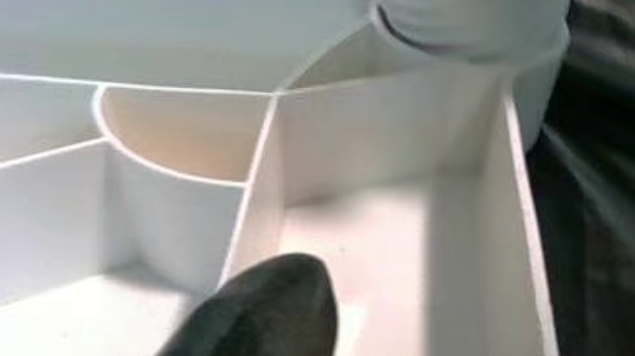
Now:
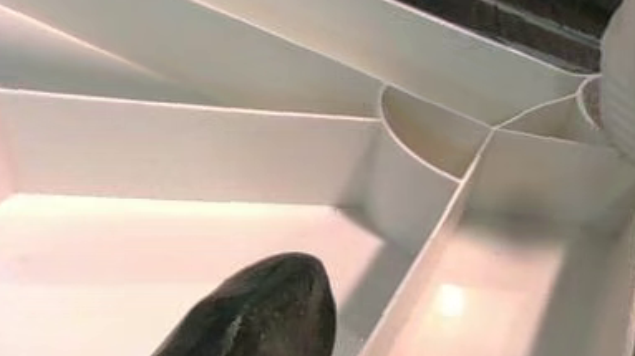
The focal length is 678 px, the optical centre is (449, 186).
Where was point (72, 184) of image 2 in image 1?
out of view
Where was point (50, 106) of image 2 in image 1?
out of view
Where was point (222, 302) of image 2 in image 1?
on the gripper
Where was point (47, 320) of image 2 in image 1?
out of view
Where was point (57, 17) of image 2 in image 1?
out of view
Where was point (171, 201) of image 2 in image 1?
out of view
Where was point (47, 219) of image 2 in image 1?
out of view
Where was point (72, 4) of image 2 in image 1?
out of view
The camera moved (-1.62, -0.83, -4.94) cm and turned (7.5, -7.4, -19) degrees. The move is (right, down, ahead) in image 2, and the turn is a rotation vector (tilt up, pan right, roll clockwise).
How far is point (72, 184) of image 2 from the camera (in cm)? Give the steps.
Match in image 1: out of view, so can't triangulate
Depth by eye ≈ 17.3 cm
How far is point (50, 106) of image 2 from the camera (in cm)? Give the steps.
Match in image 1: out of view, so can't triangulate
Depth by eye ≈ 16.6 cm
